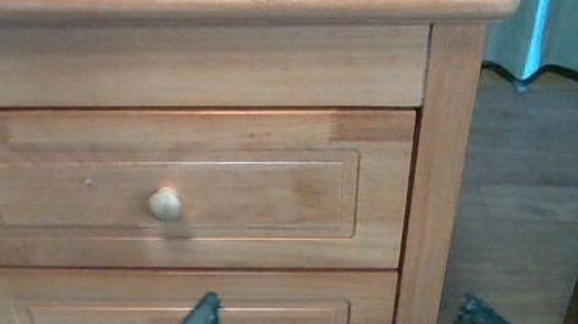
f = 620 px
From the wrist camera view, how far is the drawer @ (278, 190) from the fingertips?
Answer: About 38.6 centimetres from the drawer @ (278, 190).
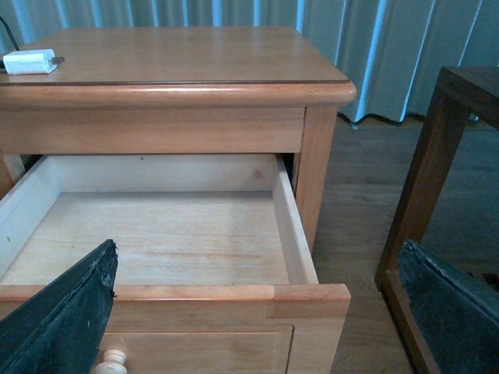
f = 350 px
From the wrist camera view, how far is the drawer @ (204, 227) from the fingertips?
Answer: About 37.7 centimetres from the drawer @ (204, 227).
